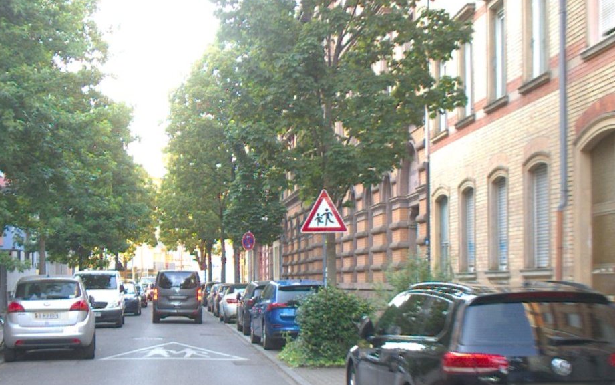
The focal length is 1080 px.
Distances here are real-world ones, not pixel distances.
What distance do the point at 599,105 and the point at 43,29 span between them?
1128cm

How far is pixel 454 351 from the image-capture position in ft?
26.3

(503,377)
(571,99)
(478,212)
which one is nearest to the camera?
(503,377)

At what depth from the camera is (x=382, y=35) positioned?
20.6m

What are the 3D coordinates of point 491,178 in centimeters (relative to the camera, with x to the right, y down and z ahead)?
(392, -28, 2359)

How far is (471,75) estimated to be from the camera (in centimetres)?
2613

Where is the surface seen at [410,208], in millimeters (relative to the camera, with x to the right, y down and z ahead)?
(3010, 459, 32168)

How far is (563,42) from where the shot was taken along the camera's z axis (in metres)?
19.2

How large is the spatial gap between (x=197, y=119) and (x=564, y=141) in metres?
33.8

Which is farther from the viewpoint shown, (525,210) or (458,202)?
(458,202)

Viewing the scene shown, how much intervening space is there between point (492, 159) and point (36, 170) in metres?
9.71

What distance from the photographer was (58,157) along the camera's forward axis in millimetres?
23054

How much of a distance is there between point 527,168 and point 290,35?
5268mm

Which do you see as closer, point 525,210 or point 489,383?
point 489,383

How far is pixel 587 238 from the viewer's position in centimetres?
1848

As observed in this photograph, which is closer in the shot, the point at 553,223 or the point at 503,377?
the point at 503,377

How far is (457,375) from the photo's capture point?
7980 millimetres

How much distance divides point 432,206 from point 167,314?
13.5m

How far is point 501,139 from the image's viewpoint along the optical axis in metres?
22.9

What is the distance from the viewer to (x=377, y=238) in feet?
118

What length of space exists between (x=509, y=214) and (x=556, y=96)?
10.9ft

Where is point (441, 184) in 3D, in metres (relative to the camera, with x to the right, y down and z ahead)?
(3.36, -0.17, 27.78)

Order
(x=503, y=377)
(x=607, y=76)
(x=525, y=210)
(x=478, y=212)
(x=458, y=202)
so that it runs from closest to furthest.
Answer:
(x=503, y=377) → (x=607, y=76) → (x=525, y=210) → (x=478, y=212) → (x=458, y=202)
